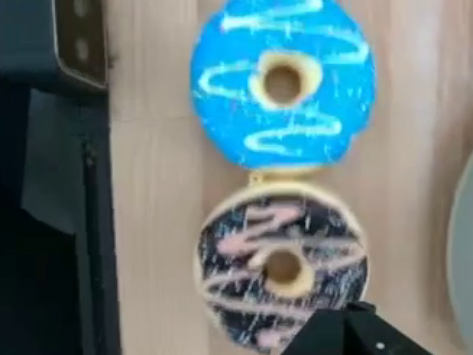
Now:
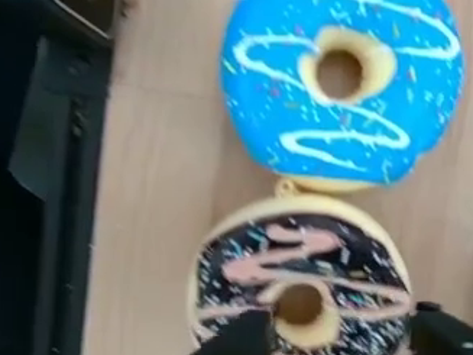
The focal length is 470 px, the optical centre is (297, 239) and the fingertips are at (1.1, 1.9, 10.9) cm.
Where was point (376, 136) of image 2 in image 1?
[316, 128]
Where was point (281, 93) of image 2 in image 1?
[238, 108]
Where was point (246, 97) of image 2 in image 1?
[213, 115]
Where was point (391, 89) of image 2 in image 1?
[321, 91]
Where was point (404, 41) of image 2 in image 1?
[325, 54]
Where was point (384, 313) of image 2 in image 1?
[343, 262]
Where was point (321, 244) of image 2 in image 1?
[288, 215]
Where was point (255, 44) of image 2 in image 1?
[213, 75]
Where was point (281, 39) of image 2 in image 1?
[232, 68]
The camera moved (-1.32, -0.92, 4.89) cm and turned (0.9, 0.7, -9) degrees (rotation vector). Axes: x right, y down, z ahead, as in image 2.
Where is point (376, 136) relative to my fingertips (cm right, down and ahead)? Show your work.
Match in image 1: (316, 128)
Lens distortion: small
With the camera's turn undone = (316, 128) rotated by (-0.9, -0.7, 9) degrees = (327, 140)
Disparity in x = 327 − 376 = -49 px
Pixels from centre = 327 − 297 = 30 px
Depth = (focal length × move right − pixels from centre × move ahead) ÷ disparity = (470 × (-1.32) − 30 × 4.89) ÷ (-49) = (-620.4 − 146.7) ÷ (-49) = -767.1 ÷ (-49) = 15.7 cm
Right of the camera = (x − centre x) × depth ÷ focal length = (376 − 297) × 15.7 ÷ 470 = 2.6 cm
Down from the camera = (y − centre y) × depth ÷ focal length = (136 − 239) × 15.7 ÷ 470 = -3.4 cm
Offset = (right, down, depth) − fingertips = (2.6, -3.4, 15.7) − (1.1, 1.9, 10.9) = (1.5, -5.3, 4.8) cm
Between the fingers? no
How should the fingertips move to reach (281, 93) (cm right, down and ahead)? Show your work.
Match in image 1: (238, 108)
Lens distortion: small
With the camera's turn undone = (238, 108) rotated by (-0.9, -0.7, 9) degrees = (253, 108)
Disparity in x = 253 − 281 = -28 px
Pixels from centre = 253 − 297 = -44 px
Depth = (focal length × move right − pixels from centre × move ahead) ÷ disparity = (470 × (-1.32) − (-44) × 4.89) ÷ (-28) = (-620.4 − (-215.16)) ÷ (-28) = -405.24 ÷ (-28) = 14.5 cm
Right of the camera = (x − centre x) × depth ÷ focal length = (281 − 297) × 14.5 ÷ 470 = -0.5 cm
Down from the camera = (y − centre y) × depth ÷ focal length = (93 − 239) × 14.5 ÷ 470 = -4.5 cm
Offset = (right, down, depth) − fingertips = (-0.5, -4.5, 14.5) − (1.1, 1.9, 10.9) = (-1.6, -6.4, 3.6) cm
Between the fingers? no
